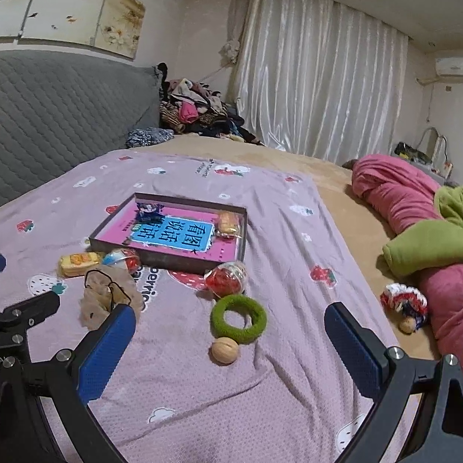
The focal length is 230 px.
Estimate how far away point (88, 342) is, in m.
0.071
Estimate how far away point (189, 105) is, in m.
1.720
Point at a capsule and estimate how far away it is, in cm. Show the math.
Pixel: (228, 278)
Endpoints: (205, 283), (246, 275)
Apparent span = √((246 − 205)² + (283 − 275)²) = 42 px
Physical span ≈ 6.5 cm
Distance from the camera = focal length × physical span / apparent span = 230 × 6.5 / 42 = 35.6 cm
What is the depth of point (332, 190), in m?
0.951
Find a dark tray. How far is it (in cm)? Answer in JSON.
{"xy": [196, 265], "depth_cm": 39.3}
